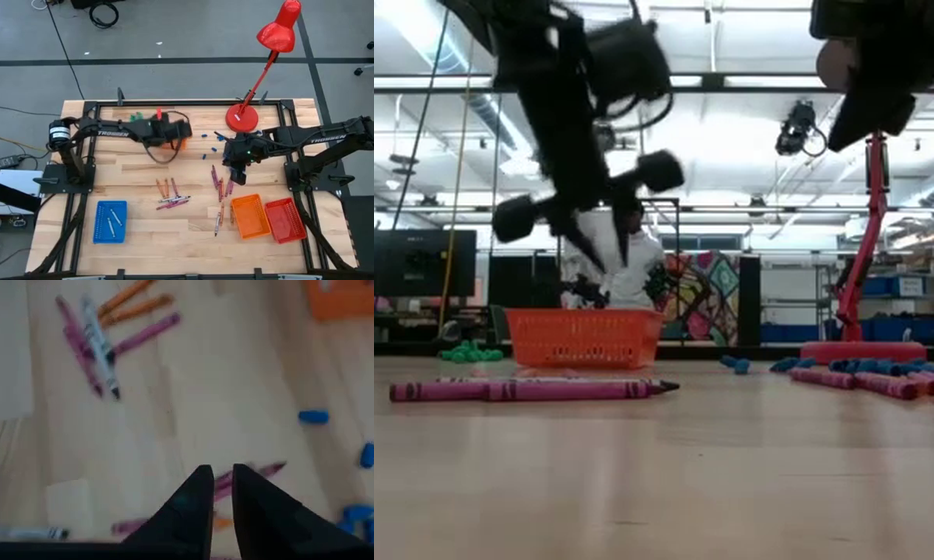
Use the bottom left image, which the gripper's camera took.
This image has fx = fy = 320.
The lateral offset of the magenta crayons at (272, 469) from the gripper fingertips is 6.2cm right.
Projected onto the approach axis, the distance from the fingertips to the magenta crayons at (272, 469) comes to 15.2cm.
